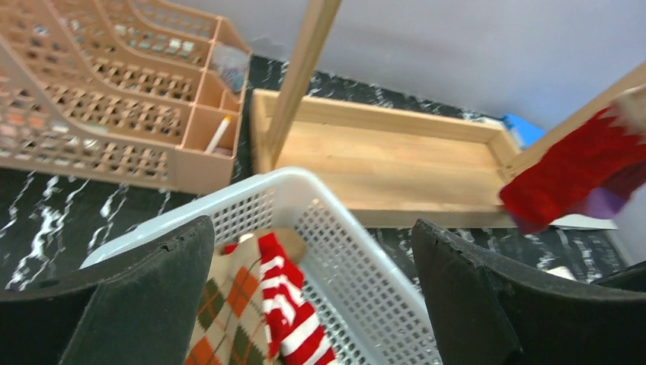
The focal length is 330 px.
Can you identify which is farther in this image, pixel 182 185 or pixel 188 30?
pixel 188 30

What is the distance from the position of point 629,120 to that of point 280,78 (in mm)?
550

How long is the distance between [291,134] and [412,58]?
0.358m

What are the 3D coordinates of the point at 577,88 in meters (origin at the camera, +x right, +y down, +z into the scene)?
(0.657, -0.246, 0.821)

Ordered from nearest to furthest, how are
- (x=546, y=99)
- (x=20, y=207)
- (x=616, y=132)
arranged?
(x=616, y=132) < (x=20, y=207) < (x=546, y=99)

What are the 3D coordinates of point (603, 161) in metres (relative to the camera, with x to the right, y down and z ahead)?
(0.321, -0.027, 0.363)

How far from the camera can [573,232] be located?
679 mm

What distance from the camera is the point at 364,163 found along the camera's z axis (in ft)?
1.960

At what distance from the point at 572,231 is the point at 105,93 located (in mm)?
872

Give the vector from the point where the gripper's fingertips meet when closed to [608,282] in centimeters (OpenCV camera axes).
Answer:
(20.2, 4.9, 7.4)

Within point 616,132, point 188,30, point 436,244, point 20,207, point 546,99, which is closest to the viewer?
point 436,244

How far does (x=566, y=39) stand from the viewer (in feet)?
2.349

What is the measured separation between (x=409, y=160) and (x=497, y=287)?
1.916 feet

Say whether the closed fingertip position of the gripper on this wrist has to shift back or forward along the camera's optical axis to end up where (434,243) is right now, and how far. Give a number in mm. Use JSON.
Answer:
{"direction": "back", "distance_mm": 28}

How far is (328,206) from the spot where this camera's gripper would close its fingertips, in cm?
24.1

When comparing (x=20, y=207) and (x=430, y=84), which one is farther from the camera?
(x=430, y=84)

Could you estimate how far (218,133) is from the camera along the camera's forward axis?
0.449m

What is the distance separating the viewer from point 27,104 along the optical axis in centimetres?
33.3

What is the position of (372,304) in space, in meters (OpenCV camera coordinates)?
(0.065, 0.138, 0.380)

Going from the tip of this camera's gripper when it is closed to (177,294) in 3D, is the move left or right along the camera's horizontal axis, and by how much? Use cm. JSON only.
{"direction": "left", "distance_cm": 4.5}

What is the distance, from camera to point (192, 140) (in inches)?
16.92

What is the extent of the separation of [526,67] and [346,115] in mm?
482

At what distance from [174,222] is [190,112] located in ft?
0.637

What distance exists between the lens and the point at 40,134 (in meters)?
0.366

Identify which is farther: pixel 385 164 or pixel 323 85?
pixel 323 85

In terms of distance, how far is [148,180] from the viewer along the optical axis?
433 millimetres

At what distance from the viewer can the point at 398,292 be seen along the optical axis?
0.355 metres
